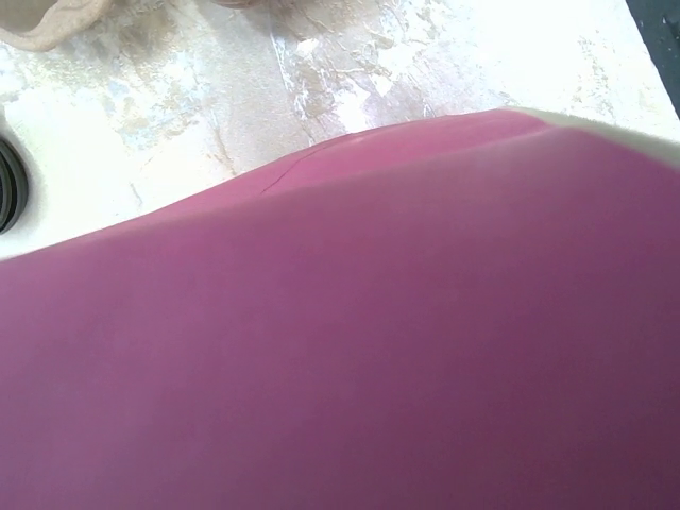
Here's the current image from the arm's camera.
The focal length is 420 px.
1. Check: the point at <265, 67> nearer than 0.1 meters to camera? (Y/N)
N
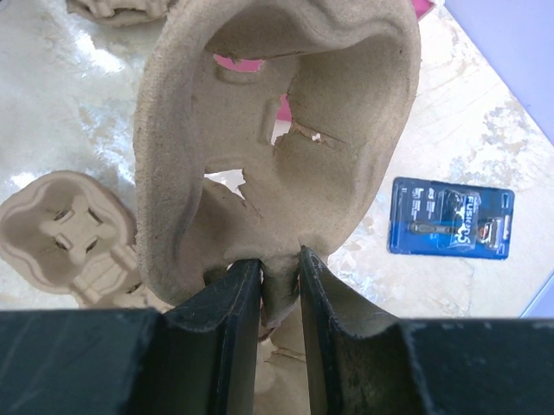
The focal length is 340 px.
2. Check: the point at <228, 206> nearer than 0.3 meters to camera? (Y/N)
Y
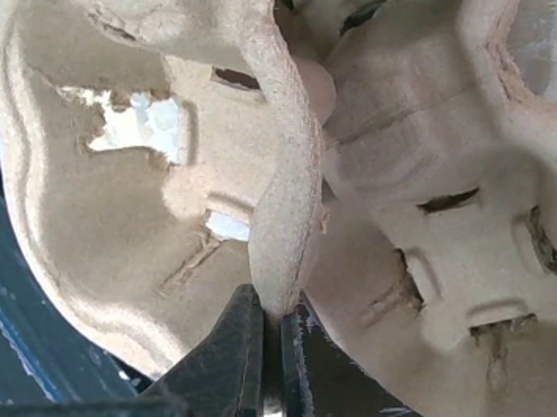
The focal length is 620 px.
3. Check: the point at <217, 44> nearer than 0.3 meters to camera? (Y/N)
Y
